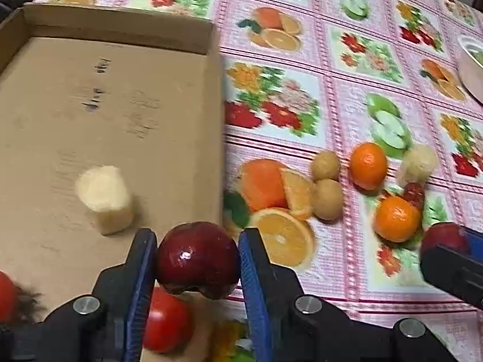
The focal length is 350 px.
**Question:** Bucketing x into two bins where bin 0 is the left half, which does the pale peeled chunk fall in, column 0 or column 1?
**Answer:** column 0

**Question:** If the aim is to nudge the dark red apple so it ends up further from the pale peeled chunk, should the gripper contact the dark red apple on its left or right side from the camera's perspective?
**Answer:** left

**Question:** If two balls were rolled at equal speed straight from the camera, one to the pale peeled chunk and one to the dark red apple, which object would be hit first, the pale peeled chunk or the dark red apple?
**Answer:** the dark red apple

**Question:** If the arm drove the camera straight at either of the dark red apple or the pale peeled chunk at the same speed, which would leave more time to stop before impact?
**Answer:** the pale peeled chunk

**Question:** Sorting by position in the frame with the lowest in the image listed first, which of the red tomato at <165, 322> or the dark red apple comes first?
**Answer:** the red tomato

